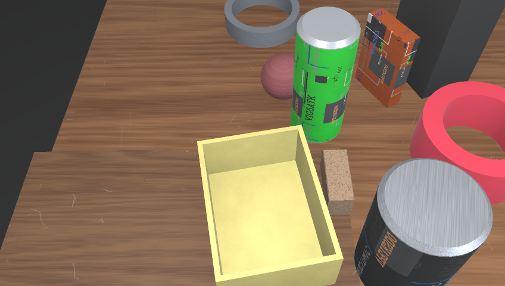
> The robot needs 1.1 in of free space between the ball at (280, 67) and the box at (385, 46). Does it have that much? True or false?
True
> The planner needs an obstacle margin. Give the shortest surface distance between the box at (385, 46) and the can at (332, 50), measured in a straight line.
2.1 in
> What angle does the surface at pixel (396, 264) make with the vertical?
0 deg
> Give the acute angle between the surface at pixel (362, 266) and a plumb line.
0 deg
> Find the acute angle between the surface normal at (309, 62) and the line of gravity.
90 deg
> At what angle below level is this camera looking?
53 deg
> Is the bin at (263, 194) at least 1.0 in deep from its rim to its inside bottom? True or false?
True
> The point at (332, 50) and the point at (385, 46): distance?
4.4 in
